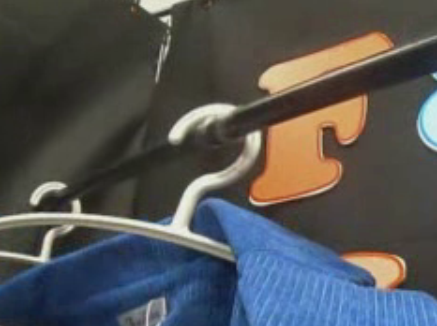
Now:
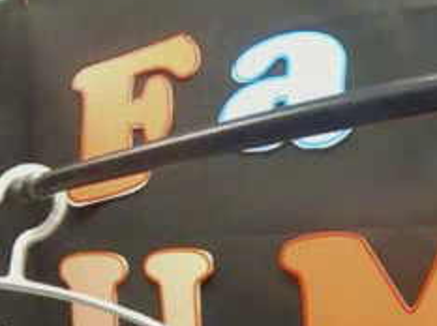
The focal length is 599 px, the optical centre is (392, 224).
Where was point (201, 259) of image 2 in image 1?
[393, 265]
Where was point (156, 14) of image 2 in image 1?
[346, 13]
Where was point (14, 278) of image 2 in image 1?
[169, 228]
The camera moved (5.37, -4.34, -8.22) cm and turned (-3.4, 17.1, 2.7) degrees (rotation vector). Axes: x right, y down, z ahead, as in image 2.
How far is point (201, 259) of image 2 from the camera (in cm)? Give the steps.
In image 1: (393, 265)
Lens distortion: too large to triangulate
Estimated depth ≈ 93.8 cm
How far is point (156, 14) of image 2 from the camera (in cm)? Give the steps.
In image 1: (346, 13)
Lens distortion: too large to triangulate
Estimated depth ≈ 113.9 cm
